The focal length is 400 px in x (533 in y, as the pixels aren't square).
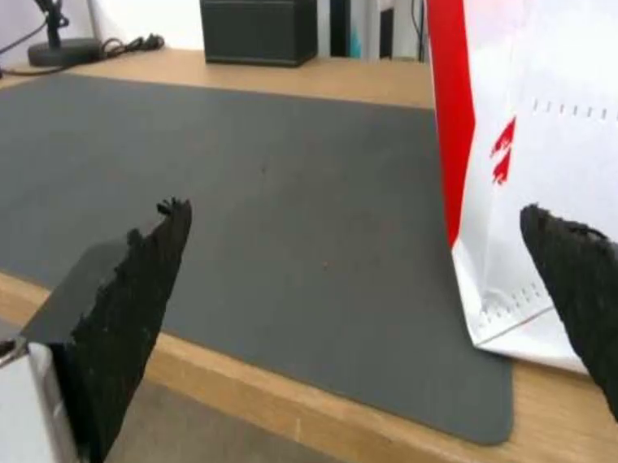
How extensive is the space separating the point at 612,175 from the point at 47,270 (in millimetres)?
372

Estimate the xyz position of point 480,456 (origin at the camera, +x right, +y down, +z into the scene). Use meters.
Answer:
(0.078, 0.076, 0.178)

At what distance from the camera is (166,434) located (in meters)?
1.223

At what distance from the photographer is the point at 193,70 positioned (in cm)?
77.8

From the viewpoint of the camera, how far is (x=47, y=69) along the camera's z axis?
836 mm

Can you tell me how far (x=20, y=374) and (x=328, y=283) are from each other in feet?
0.707

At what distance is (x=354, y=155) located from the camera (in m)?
0.430

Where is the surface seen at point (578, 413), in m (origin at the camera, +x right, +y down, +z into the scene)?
(0.133, 0.068, 0.191)

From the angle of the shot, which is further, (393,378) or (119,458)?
(119,458)

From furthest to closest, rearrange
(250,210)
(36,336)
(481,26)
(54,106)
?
(54,106) → (250,210) → (481,26) → (36,336)

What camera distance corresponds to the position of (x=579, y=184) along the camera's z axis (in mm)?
178

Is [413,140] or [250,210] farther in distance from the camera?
[413,140]

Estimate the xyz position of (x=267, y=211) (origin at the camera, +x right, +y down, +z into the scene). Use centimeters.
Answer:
(-3.6, -1.3, 35.4)

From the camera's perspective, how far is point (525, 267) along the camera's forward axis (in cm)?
20.1

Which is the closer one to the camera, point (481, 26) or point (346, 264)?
point (481, 26)

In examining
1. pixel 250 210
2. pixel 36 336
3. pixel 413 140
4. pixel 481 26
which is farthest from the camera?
pixel 413 140

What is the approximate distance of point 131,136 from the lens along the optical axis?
508 mm

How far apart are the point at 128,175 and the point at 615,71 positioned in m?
0.419

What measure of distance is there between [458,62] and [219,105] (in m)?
0.443

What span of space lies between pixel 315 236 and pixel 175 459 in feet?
3.457

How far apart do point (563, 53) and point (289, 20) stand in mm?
615

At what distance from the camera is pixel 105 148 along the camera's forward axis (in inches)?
19.07

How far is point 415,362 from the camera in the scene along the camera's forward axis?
8.64 inches
